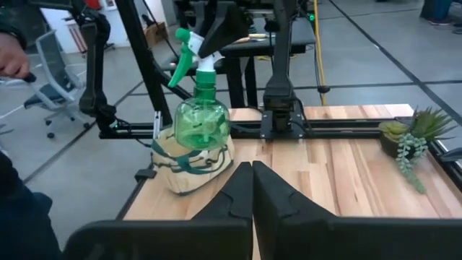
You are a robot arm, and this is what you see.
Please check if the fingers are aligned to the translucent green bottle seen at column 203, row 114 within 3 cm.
No.
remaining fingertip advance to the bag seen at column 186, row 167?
About 33.6 cm.
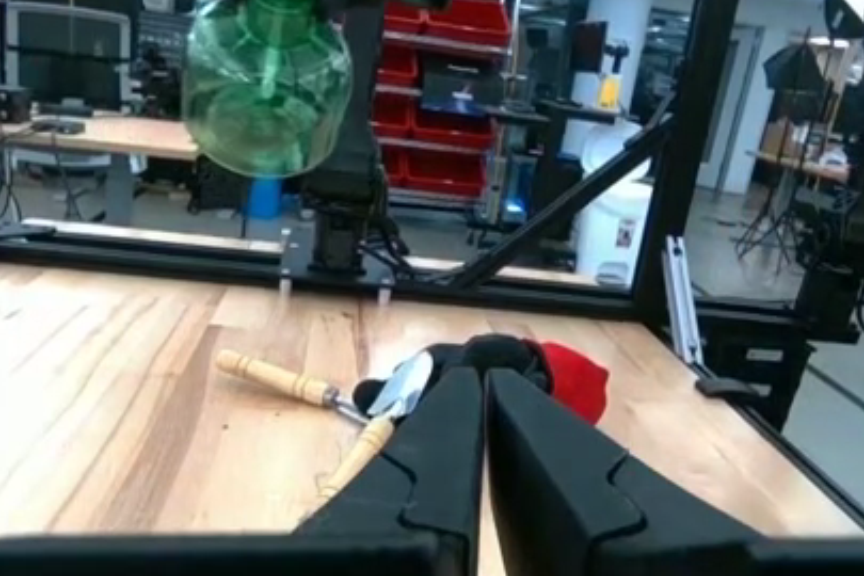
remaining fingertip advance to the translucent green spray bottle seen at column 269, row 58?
About 24.0 cm.
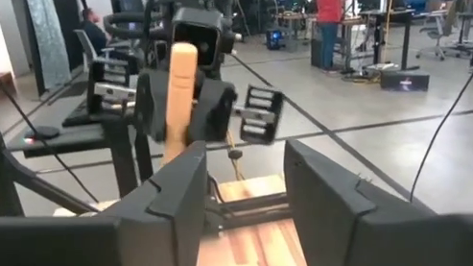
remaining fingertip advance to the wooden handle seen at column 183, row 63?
About 10.6 cm.
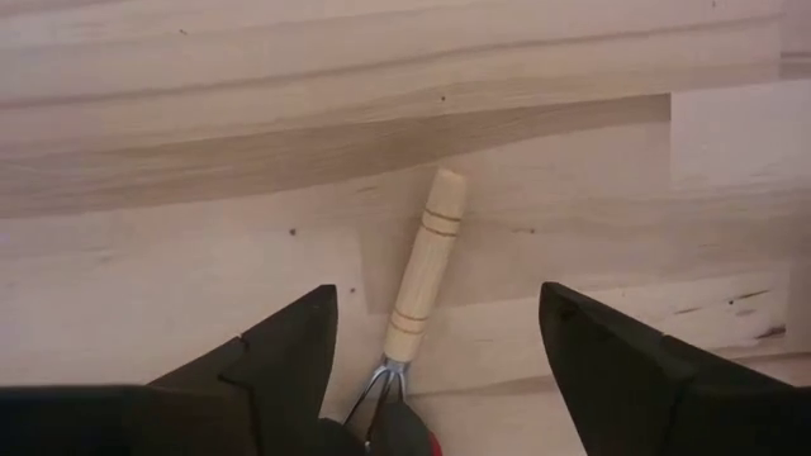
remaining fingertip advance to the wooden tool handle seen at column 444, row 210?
About 7.7 cm.
